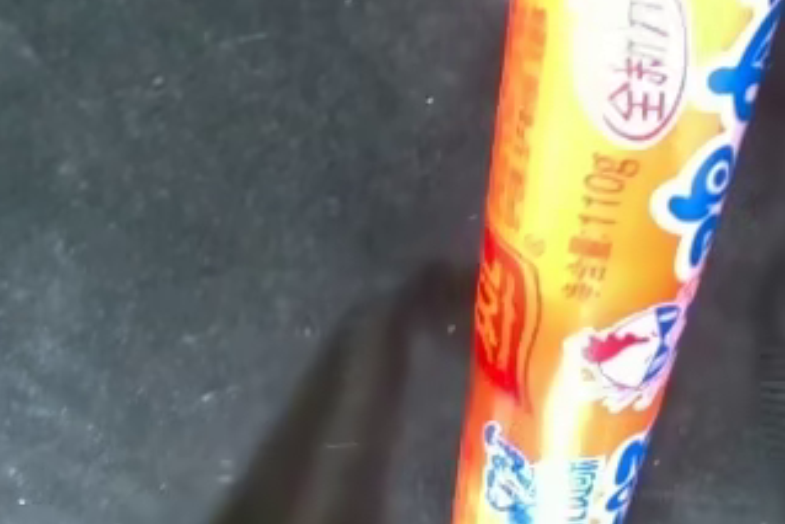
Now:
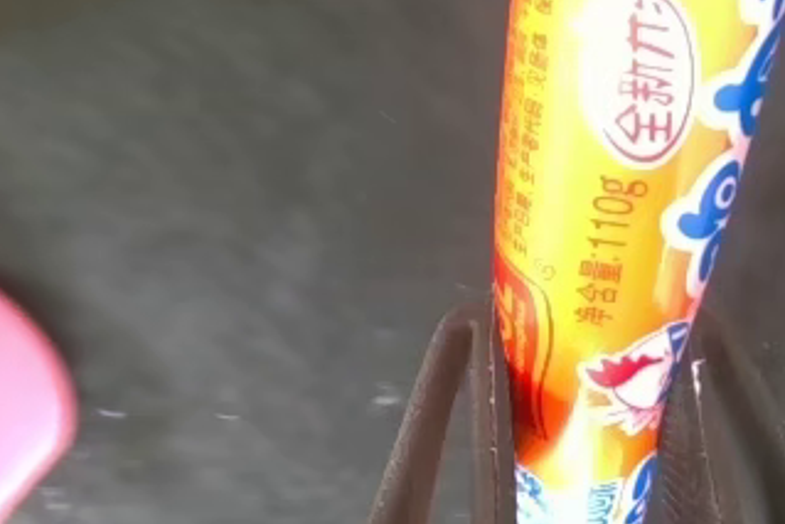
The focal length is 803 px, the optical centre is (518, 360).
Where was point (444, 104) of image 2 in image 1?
[231, 52]
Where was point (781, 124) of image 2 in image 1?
[779, 64]
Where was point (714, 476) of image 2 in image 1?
on the gripper
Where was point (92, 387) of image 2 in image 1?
out of view
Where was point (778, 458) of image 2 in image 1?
on the gripper
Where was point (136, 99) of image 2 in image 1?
out of view
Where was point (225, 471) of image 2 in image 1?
out of view
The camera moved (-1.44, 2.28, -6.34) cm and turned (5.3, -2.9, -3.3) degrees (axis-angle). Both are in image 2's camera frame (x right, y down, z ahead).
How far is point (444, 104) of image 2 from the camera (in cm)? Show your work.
Same point in image 1: (231, 52)
Lens distortion: small
Corrected for the turn = (231, 52) rotated by (-5.3, 2.9, 3.3) degrees = (299, 125)
Shift in x = 299 - 444 = -145 px
Pixels from centre = 299 - 518 = -219 px
Depth = (focal length * move right - pixels from centre * move ahead) / shift = (803 * (-1.44) - (-219) * (-6.34)) / (-145) = (-1156.32 - 1388.46) / (-145) = -2544.78 / (-145) = 17.6 cm
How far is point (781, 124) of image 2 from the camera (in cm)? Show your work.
Same point in image 1: (779, 64)
Lens distortion: small
Corrected for the turn = (779, 64) rotated by (-5.3, 2.9, 3.3) degrees = (831, 158)
Shift in x = 831 - 781 = 50 px
Pixels from centre = 831 - 518 = 313 px
Depth = (focal length * move right - pixels from centre * move ahead) / shift = (803 * (-1.44) - 313 * (-6.34)) / 50 = (-1156.32 - (-1984.42)) / 50 = 828.1 / 50 = 16.6 cm
